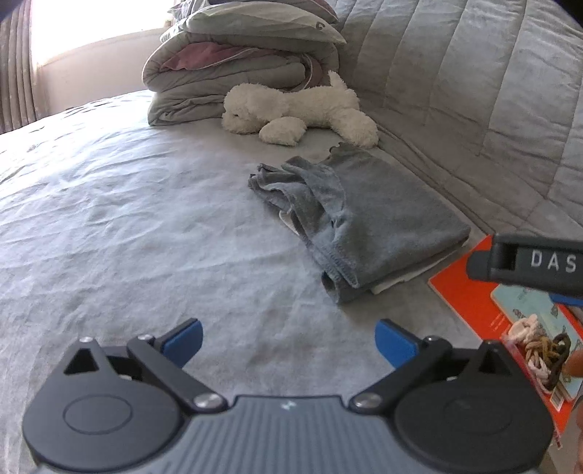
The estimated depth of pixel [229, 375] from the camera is 15.9 cm.
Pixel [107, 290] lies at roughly 20.0 cm from the camera.
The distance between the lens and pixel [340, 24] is 59.0 cm.
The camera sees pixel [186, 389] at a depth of 6.3 cm.
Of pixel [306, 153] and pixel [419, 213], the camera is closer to pixel [419, 213].
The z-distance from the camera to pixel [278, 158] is 40.3 cm.
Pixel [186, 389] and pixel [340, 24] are 92.5 cm apart.
